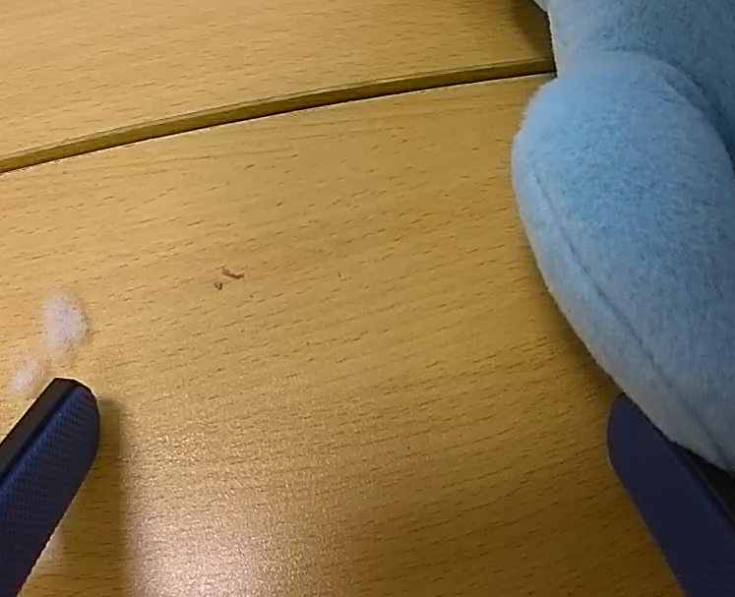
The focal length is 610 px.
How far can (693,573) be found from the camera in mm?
78

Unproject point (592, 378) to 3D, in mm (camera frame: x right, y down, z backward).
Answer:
(54, 21, -140)

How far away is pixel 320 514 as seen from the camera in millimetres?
125

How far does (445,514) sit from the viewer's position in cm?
12.6

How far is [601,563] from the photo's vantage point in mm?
120

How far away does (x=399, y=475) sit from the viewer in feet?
0.425

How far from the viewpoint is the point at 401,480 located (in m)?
0.129

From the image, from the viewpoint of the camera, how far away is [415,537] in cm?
12.3

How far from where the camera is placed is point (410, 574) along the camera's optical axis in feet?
0.392

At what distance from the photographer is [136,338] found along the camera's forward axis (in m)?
0.141

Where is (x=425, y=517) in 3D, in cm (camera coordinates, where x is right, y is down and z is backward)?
(1.3, 4.8, -12.5)
